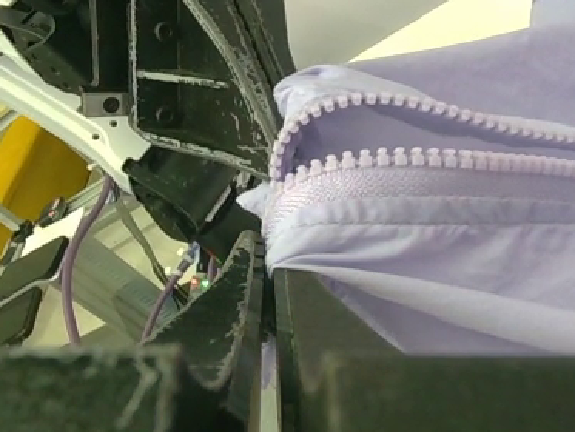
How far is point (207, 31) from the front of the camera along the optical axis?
0.586 ft

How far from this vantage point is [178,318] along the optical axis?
0.307 ft

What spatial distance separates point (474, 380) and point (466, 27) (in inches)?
24.56

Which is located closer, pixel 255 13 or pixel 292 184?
pixel 292 184

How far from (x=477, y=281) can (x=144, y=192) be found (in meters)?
0.394

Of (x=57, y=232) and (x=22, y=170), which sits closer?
(x=57, y=232)

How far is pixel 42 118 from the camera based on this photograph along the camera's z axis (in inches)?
19.53

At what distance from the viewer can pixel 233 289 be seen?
0.342 ft

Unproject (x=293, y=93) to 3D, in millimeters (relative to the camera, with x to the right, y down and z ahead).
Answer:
(2, -32, 153)

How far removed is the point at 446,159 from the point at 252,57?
7.4 cm

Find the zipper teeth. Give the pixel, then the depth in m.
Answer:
(432,159), 0.128 m

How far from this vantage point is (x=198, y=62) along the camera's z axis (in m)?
0.201

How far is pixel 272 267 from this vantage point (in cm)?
11.9

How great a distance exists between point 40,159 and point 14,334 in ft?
7.555

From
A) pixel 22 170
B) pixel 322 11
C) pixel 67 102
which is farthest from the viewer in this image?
pixel 22 170

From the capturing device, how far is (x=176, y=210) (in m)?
0.493

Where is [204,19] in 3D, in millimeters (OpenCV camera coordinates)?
(-25, -60, 179)

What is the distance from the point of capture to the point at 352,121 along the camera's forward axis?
0.477 ft
